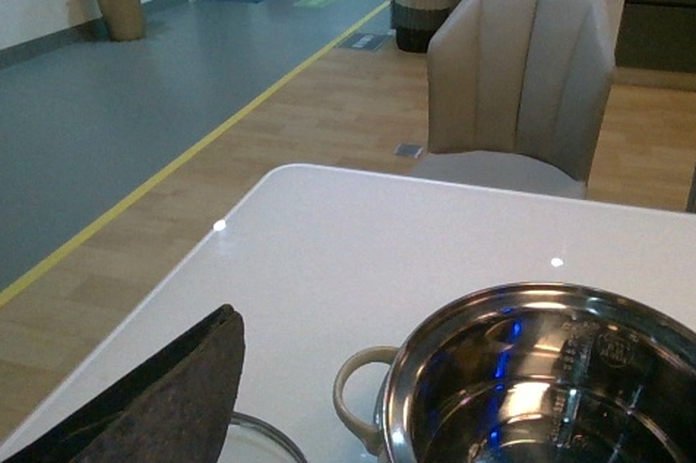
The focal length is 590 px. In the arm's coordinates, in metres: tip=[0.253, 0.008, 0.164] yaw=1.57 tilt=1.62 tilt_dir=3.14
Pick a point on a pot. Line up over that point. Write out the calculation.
Pot: pixel (554, 415)
Where the gripper would land: below the picture
Offset right in the picture ~ 0.099 m
Offset up in the picture ~ 0.255 m
Picture right, in the arm's axes = (cos(yaw), sin(yaw)) = (cos(1.57), sin(1.57)) = (0.001, 1.000)
Picture up, in the arm's axes = (-sin(yaw), cos(yaw)) = (-1.000, 0.001)
Move = offset right * picture right + offset up * picture up = 0.099 * (0.001, 1.000) + 0.255 * (-1.000, 0.001) = (-0.255, 0.099) m
New position = tip + move = (0.253, 0.008) + (-0.255, 0.099) = (-0.002, 0.107) m
Length of the move = sqrt((-0.255)**2 + 0.099**2) = 0.274 m
Lined up to begin with (within 0.02 m)? 0.274 >= 0.02, so no
